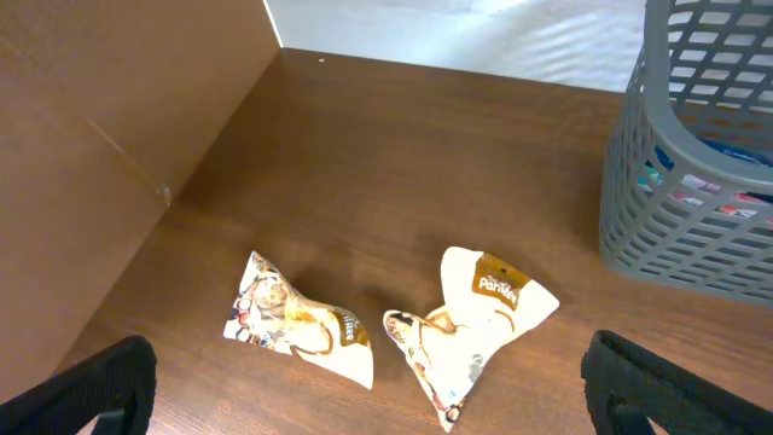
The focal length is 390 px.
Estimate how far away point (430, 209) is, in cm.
60.0
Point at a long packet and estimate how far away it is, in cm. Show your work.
Position in the image: (283, 322)
Edges: (240, 294), (368, 340)
Size in pixels = √((368 - 240)² + (340 - 294)²) = 136 px
Physical size ≈ 17.7 cm
Distance from the camera = focal length · physical size / size in pixels = 390 · 17.7 / 136 = 50.8 cm
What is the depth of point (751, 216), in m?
0.306
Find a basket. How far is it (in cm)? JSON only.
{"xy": [685, 235], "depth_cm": 36.1}
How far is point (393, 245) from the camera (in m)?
0.576
